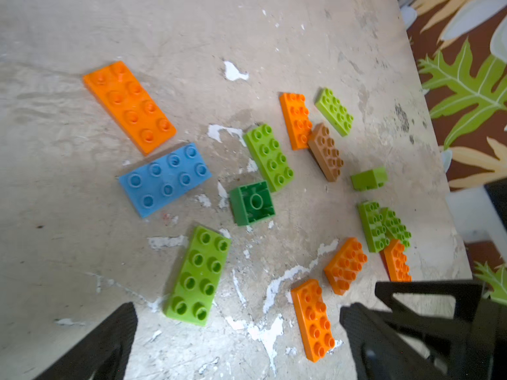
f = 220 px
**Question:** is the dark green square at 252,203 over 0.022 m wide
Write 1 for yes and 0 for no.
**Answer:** 1

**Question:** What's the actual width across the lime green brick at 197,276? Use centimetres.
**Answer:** about 3.2 cm

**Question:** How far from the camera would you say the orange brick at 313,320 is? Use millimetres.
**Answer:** about 214 mm

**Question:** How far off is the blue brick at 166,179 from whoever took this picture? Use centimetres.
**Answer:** about 16.8 cm

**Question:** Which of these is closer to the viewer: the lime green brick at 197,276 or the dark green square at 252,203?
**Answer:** the lime green brick

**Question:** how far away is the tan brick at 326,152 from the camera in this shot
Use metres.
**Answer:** about 0.254 m

